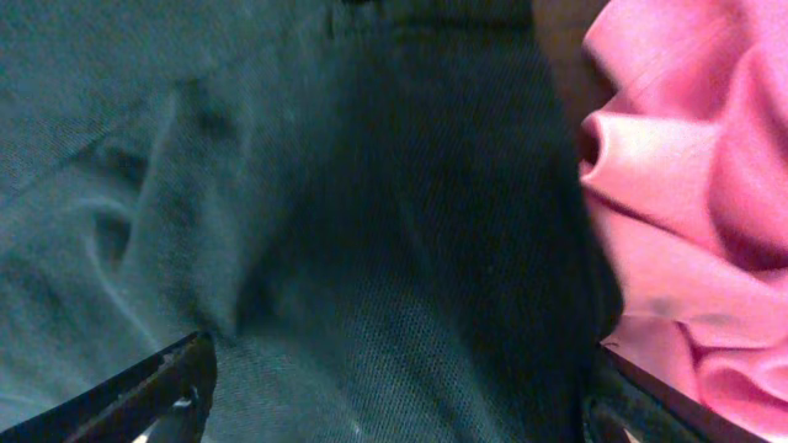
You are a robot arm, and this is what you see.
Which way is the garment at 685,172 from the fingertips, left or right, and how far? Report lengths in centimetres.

5.3 cm right, roughly.

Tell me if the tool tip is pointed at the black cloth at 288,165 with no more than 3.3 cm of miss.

no

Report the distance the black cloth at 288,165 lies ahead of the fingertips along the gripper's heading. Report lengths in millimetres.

About 27 mm, forward only.

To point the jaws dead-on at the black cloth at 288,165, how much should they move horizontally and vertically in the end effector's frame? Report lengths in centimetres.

It's 2.6 cm left and 4.1 cm up.

